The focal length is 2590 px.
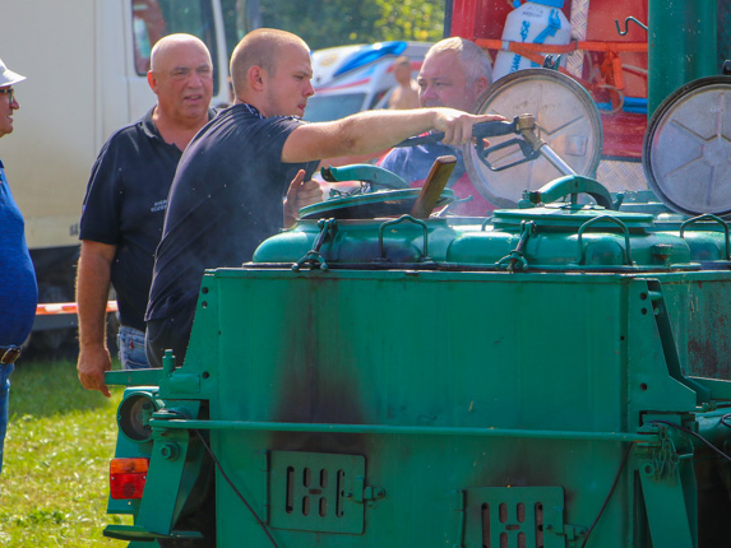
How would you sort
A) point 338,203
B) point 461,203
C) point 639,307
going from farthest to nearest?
point 461,203
point 338,203
point 639,307

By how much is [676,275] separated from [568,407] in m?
0.55

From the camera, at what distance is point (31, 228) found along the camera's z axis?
20636 millimetres

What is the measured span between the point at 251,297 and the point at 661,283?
3.78ft

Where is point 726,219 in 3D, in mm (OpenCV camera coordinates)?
(1223, -184, 8799)

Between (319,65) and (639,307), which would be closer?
(639,307)

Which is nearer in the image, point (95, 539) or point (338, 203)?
point (338, 203)

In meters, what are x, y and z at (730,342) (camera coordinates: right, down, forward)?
(1.07, 0.20, 7.61)

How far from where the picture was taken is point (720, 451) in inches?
253

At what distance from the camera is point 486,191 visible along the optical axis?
9.19 m

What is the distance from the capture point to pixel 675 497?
6278mm

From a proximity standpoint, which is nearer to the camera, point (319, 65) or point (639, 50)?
point (639, 50)

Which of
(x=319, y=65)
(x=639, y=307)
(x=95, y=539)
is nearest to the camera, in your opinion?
(x=639, y=307)

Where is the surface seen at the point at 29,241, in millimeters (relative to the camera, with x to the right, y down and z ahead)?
(-2671, -259, 20605)

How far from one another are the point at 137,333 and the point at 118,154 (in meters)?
0.70

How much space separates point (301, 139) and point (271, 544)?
1.47 metres

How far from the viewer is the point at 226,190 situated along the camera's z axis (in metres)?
8.44

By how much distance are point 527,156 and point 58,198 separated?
491 inches

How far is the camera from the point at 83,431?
16526mm

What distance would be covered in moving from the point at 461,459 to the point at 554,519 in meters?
0.33

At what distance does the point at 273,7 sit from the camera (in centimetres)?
3617

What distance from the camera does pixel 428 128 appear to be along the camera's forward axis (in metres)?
7.41

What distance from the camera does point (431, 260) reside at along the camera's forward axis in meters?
6.99
